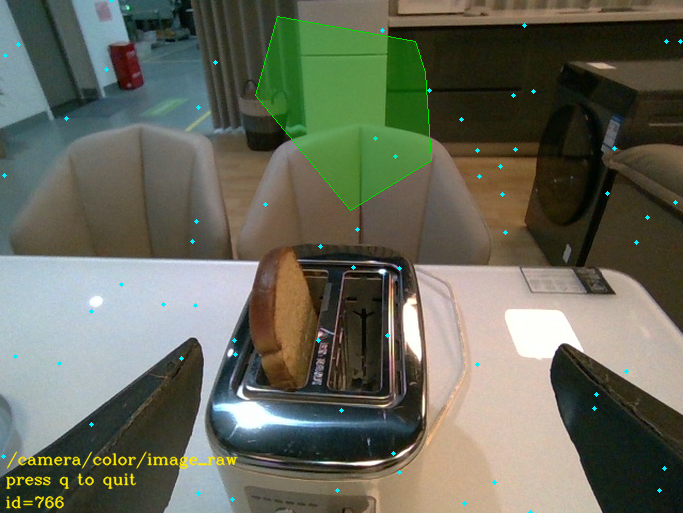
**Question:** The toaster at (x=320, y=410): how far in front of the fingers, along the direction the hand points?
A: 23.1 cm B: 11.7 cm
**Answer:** B

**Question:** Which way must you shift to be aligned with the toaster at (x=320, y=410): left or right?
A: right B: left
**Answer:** B

